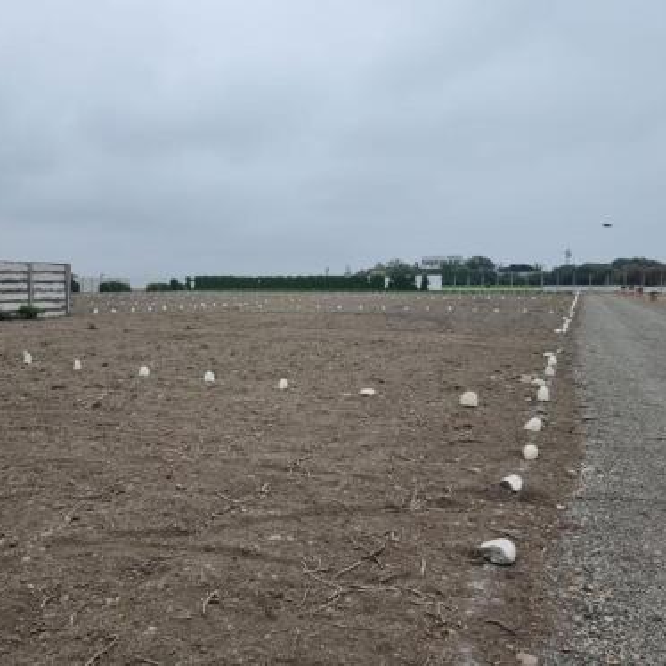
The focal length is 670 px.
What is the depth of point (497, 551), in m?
3.395
